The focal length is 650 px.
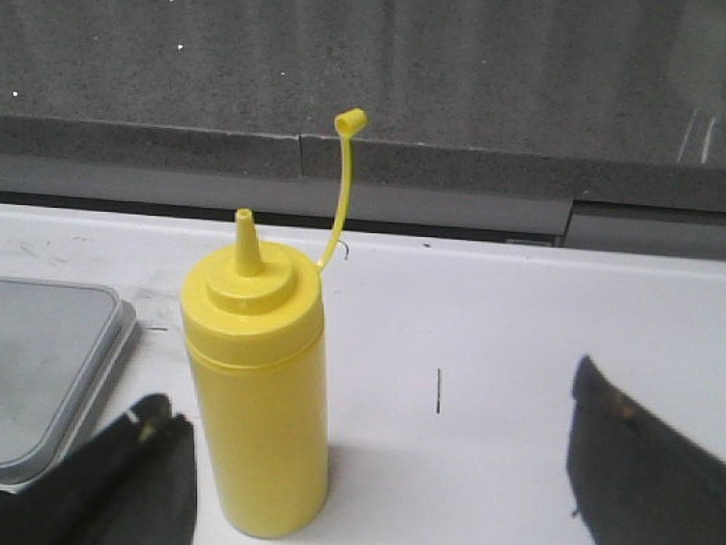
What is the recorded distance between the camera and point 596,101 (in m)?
0.56

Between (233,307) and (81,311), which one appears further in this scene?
(81,311)

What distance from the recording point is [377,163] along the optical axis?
516 millimetres

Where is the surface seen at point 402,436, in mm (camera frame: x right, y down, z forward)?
(25, 103, 416)

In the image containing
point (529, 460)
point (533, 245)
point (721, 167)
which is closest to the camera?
point (529, 460)

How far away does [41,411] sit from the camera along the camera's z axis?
1.245 ft

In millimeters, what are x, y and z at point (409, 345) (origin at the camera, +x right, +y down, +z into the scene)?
(34, 53, 473)

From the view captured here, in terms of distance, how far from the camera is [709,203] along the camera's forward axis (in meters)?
0.51

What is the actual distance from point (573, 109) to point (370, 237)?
0.658 ft

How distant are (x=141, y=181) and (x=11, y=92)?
0.417 feet

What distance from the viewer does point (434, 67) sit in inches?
23.94

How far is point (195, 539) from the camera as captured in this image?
363mm

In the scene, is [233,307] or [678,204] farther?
[678,204]

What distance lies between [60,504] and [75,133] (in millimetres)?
508

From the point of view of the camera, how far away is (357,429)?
418 millimetres

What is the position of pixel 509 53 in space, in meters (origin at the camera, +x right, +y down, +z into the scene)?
(0.142, -0.212, 0.634)

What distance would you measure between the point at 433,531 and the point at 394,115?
1.046 ft

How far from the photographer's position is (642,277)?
534 millimetres

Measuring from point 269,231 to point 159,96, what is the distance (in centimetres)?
14.5

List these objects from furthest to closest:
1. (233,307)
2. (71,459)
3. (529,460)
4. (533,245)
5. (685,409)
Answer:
(533,245)
(685,409)
(529,460)
(233,307)
(71,459)

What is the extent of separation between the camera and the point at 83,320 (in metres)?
0.43

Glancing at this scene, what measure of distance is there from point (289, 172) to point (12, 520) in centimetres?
46.5
